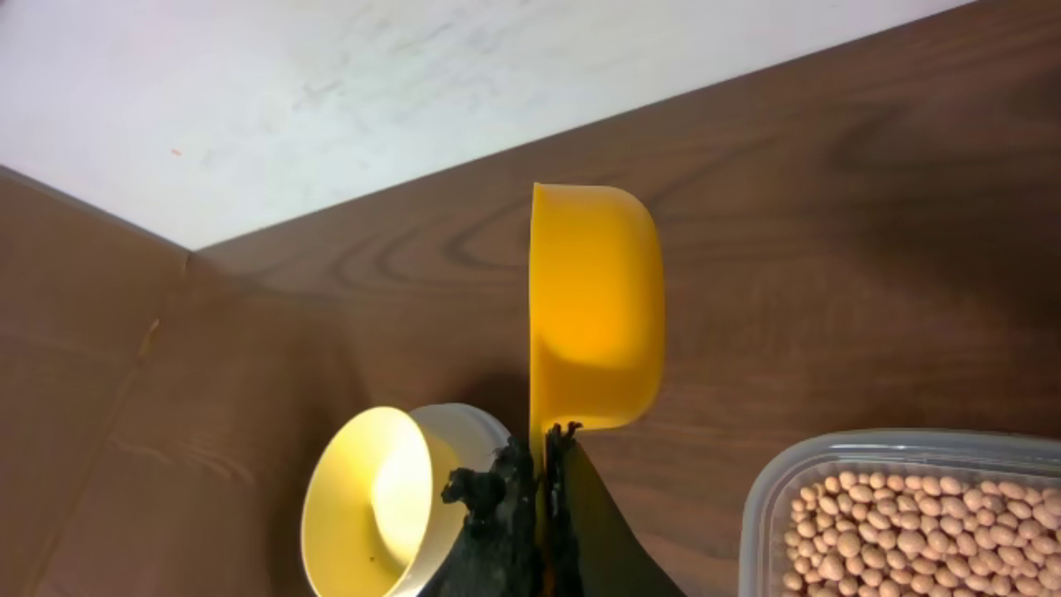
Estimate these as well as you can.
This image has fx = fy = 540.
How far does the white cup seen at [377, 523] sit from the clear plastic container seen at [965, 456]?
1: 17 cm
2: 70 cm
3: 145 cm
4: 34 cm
4
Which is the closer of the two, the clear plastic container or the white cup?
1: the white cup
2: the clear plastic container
2
